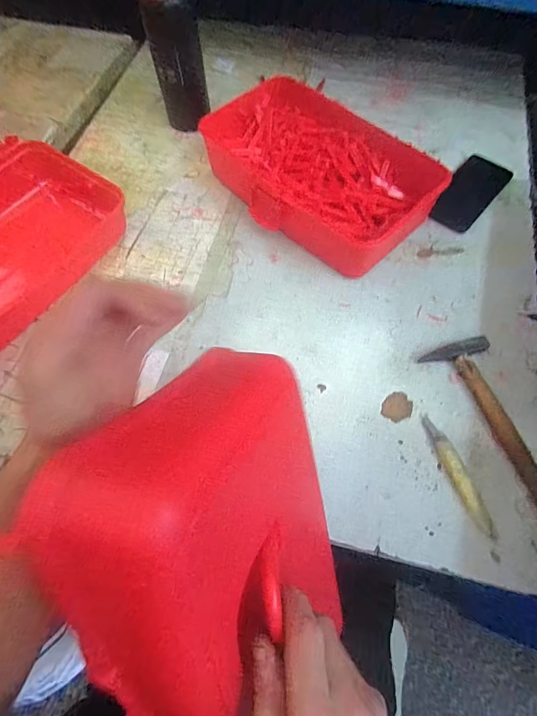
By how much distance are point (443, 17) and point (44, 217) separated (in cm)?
91.8

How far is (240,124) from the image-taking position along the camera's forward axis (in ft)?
2.04

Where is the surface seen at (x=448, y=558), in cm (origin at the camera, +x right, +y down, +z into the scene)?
(19.1, 21.2, 39.4)

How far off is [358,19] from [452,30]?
0.20m

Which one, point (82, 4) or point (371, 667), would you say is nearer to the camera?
point (371, 667)

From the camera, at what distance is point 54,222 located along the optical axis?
650 millimetres

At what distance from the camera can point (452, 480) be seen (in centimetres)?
42.1

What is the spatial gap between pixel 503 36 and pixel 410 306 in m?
0.71

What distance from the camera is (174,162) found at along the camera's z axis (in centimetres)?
66.8

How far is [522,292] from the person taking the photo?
538mm

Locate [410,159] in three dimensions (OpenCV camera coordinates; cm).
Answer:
(21.4, -30.0, 56.3)

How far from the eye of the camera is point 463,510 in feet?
1.34

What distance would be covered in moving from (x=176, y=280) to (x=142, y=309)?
34.9 centimetres

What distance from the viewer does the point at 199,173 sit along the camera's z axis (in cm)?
65.3

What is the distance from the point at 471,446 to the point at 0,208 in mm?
753

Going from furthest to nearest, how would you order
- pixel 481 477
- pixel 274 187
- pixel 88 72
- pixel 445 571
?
pixel 88 72
pixel 274 187
pixel 481 477
pixel 445 571

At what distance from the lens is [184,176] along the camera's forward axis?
652 mm

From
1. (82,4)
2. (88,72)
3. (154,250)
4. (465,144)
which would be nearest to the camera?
(154,250)

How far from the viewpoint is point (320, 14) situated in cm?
82.4

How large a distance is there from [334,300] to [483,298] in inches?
8.42

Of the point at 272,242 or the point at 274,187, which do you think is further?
the point at 272,242

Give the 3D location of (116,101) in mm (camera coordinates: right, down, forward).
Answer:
(-301, -507, 738)

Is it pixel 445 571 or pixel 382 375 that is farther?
pixel 382 375
